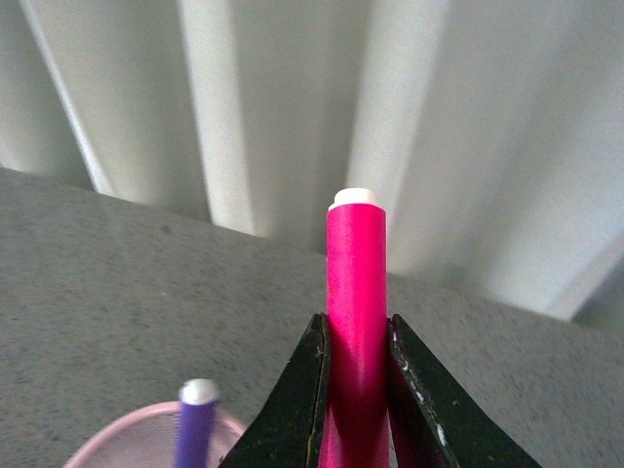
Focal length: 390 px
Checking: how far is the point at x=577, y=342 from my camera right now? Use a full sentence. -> The depth of the point at x=577, y=342 is 332 millimeters.
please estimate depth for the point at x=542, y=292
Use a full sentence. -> From the lens, the point at x=542, y=292 is about 342 millimeters away.
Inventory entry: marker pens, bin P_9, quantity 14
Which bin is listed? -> The listed bin is P_9.
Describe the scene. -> A black two-fingered gripper holds a bright pink, pen-like object with a white end. Below it, a purple object with a white end sticks up from a pale pink round container on a speckled grey surface. Pale, curtain-like folds fill the background.
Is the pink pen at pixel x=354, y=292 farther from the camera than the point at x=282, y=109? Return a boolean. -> false
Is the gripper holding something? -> Yes, it is.
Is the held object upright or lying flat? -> Upright
